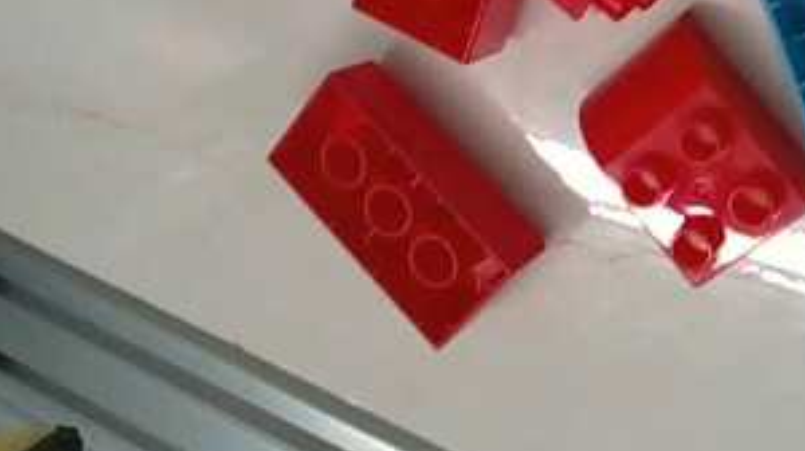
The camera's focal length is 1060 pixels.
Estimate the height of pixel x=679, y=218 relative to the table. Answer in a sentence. It's 1.8 cm up.
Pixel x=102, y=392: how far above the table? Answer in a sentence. It's 0.0 cm up.
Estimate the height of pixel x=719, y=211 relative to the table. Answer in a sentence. Its height is 1.8 cm.
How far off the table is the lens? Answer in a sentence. It's 21.9 cm up.
